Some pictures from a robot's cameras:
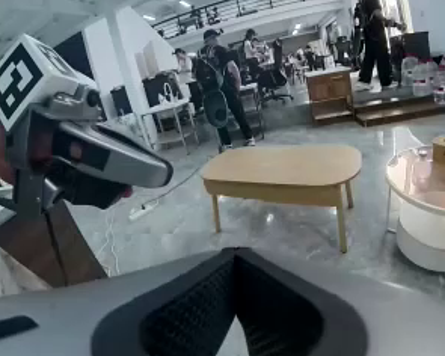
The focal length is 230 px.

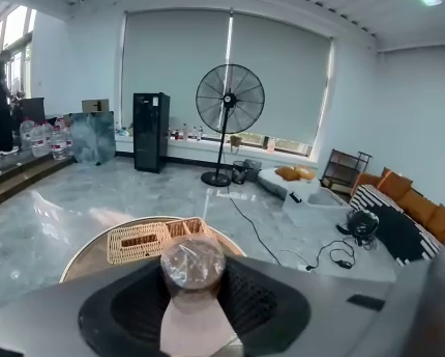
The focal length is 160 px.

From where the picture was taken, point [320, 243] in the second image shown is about 1.39 meters away.
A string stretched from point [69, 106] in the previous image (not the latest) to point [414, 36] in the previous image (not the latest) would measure 4.73 meters.
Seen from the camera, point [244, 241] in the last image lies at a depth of 1.27 meters.
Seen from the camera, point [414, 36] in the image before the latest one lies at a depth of 2.63 meters.
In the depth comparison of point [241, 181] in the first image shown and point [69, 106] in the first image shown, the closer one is point [69, 106] in the first image shown.
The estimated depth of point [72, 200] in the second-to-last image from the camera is 0.22 meters.
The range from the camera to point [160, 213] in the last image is 1.35 meters.
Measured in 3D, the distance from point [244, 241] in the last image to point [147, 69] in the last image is 2.87 meters.
